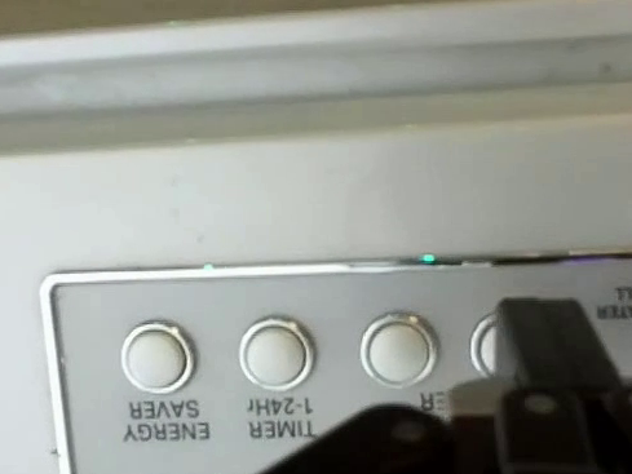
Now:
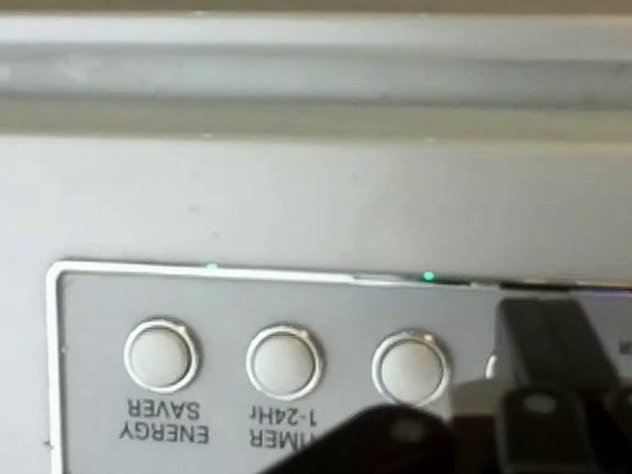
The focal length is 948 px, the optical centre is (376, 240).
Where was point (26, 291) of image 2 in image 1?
[21, 306]
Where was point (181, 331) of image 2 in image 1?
[174, 332]
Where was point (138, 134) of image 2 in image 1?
[117, 146]
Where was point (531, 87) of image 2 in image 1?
[492, 69]
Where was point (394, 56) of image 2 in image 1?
[358, 50]
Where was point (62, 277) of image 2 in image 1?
[55, 289]
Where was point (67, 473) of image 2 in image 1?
out of view
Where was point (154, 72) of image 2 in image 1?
[127, 85]
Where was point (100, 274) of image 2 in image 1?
[92, 284]
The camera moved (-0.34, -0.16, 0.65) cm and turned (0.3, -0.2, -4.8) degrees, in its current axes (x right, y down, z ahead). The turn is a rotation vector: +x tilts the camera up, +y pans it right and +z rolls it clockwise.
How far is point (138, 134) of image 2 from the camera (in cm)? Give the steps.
In image 1: (117, 146)
Lens distortion: small
Corrected for the turn = (117, 146) rotated by (-0.3, 0.2, 4.8) degrees = (129, 130)
Shift in x = 129 - 138 = -9 px, too small to triangulate
Depth by eye ≈ 19.0 cm
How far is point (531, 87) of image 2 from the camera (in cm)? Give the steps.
In image 1: (492, 69)
Lens distortion: small
Corrected for the turn = (492, 69) rotated by (-0.3, 0.2, 4.8) degrees = (509, 84)
Shift in x = 509 - 531 = -22 px
Pixels from centre = 509 - 376 = 133 px
Depth = (focal length · move right - pixels from centre · move ahead) / shift = (948 · (-0.34) - 133 · 0.65) / (-22) = (-322.32 - 86.45) / (-22) = -408.77 / (-22) = 18.6 cm
